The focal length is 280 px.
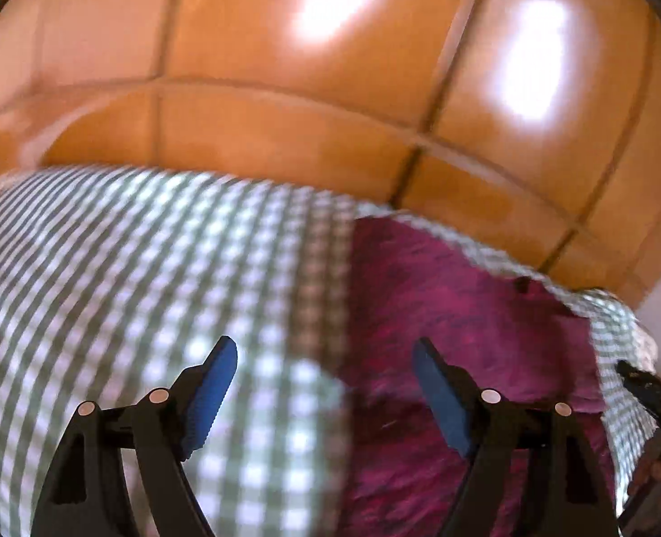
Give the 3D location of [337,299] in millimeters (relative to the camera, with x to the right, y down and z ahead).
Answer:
(7, 29, 264)

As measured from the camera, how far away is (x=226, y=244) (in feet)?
0.903

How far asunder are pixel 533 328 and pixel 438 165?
0.837 ft

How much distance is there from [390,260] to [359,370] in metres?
0.100

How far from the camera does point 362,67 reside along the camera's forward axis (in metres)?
0.273

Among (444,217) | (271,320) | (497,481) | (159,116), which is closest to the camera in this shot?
(497,481)

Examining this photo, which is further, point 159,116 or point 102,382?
point 159,116

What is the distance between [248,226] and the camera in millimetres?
299

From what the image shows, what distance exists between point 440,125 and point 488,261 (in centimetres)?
21.4

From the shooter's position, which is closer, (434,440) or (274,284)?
(434,440)

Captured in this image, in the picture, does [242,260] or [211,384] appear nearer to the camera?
[211,384]

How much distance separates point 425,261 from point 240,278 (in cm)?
17.2

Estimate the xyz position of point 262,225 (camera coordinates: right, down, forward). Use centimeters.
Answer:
(-7.6, -4.8, 30.5)

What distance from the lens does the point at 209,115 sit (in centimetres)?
31.4

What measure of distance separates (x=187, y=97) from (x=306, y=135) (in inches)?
7.07

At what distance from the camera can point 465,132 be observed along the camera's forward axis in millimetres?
323

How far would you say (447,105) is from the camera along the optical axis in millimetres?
299

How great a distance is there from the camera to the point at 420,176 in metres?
0.379

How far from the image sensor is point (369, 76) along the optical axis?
0.926ft

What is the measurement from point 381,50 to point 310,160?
18.2 cm

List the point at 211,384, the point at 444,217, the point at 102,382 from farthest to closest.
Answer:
the point at 444,217
the point at 102,382
the point at 211,384

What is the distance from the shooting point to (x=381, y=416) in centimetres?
18.1

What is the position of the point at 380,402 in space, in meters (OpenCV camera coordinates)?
(0.038, 0.100, 0.189)
